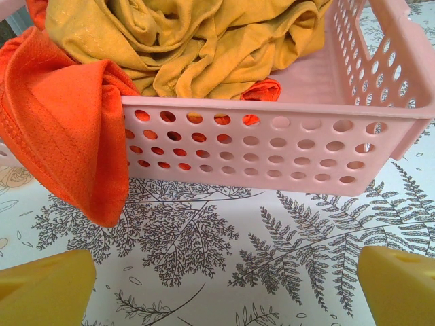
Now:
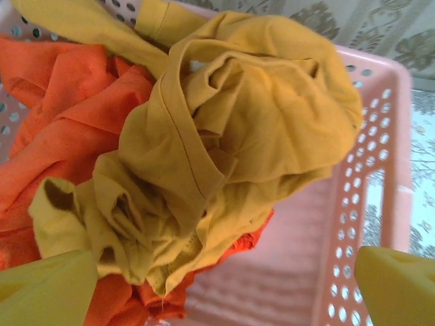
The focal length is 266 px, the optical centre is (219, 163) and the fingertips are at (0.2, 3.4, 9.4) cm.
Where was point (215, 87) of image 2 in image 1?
out of view
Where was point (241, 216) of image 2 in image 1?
[241, 49]
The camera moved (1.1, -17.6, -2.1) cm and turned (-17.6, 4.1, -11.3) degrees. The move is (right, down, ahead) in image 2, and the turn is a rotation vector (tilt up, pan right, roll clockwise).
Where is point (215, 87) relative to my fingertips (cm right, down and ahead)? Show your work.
Same point in image 1: out of view, so can't triangulate
Estimated depth ≈ 12.0 cm
Right of the camera = (x - centre x) · depth / focal length = (215 - 219) · 12.0 / 266 = -0.2 cm
Down from the camera = (y - centre y) · depth / focal length = (87 - 163) · 12.0 / 266 = -3.4 cm
Offset = (right, down, depth) - fingertips = (-0.2, -3.4, 12.0) - (0.2, 3.4, 9.4) = (-0.4, -6.8, 2.6) cm
Between the fingers? no
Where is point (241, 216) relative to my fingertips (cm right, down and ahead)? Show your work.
Same point in image 1: (241, 49)
Lens distortion: small
With the camera's turn undone = (241, 49) rotated by (17.6, -4.1, 11.3) degrees = (260, -58)
Disparity in y = -58 - 216 = -274 px
Pixels from centre = -58 - 163 = -221 px
Depth = (focal length · move down - pixels from centre · move ahead) / disparity = (266 · (-17.6) - (-221) · (-2.1)) / (-274) = (-4681.6 - 464.1) / (-274) = -5145.7 / (-274) = 18.8 cm
Right of the camera = (x - centre x) · depth / focal length = (241 - 219) · 18.8 / 266 = 1.6 cm
Down from the camera = (y - centre y) · depth / focal length = (216 - 163) · 18.8 / 266 = 3.7 cm
Offset = (right, down, depth) - fingertips = (1.6, 3.7, 18.8) - (0.2, 3.4, 9.4) = (1.4, 0.3, 9.4) cm
Between the fingers? no
